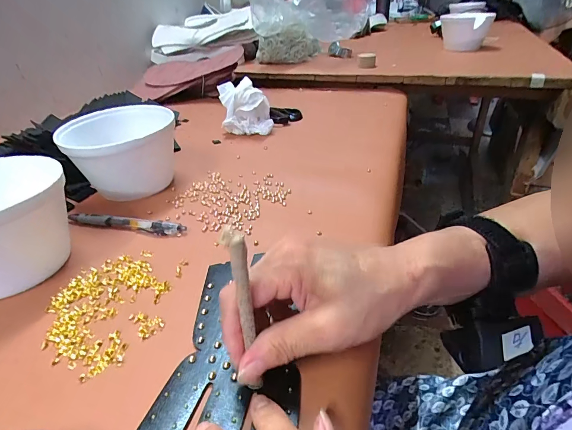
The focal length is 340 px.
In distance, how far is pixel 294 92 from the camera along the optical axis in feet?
2.419

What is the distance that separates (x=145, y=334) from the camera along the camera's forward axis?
0.244m

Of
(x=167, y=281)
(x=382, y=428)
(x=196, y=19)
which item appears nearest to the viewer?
(x=167, y=281)

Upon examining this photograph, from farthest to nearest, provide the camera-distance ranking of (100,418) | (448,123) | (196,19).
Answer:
(448,123) → (196,19) → (100,418)

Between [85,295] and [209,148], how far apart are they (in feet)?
1.004

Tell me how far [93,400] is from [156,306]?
7.4cm

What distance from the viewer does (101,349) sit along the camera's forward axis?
0.765 feet

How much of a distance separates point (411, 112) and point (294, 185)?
5.681 ft

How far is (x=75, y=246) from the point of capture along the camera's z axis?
339mm

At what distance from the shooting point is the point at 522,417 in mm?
200

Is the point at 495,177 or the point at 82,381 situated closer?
the point at 82,381

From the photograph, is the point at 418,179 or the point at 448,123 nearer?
the point at 418,179

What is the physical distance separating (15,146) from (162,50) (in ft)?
1.842

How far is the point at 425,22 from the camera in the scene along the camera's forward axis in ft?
3.915

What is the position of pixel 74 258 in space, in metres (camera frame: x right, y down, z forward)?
(-0.199, 0.041, 0.320)

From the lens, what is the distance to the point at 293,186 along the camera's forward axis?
41.8cm

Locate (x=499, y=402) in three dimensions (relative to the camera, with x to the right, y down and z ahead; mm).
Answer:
(141, 124, 224)

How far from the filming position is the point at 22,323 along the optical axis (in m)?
0.256

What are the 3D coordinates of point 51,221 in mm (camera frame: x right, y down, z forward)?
(-198, 6, 287)

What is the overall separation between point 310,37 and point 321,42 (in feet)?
0.097

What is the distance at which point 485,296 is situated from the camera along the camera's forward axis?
22.8 centimetres

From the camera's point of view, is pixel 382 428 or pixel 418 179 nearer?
pixel 382 428

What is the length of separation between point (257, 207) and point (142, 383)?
209 millimetres
